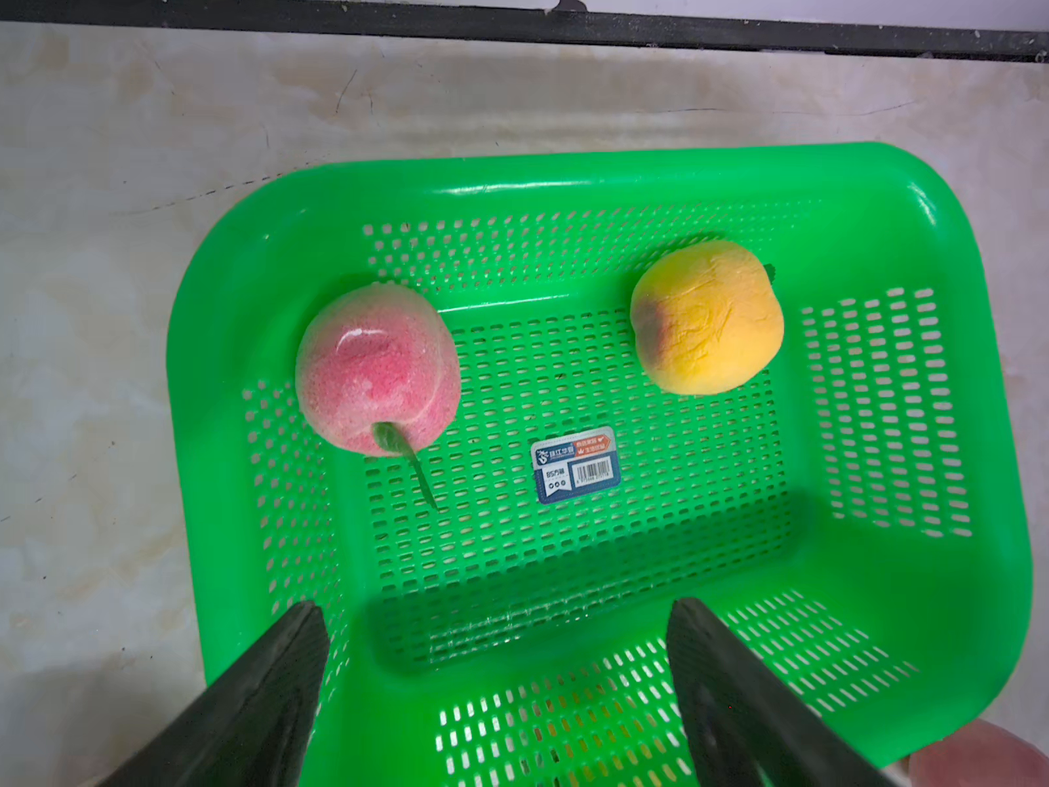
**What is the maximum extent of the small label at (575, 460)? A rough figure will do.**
Best guess, 5 centimetres.

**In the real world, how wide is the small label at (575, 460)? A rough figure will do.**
Best guess: 3 centimetres.

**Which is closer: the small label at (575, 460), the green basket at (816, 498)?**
I'd say the small label.

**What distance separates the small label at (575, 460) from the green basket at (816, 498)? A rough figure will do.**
About 18 centimetres, straight-line.

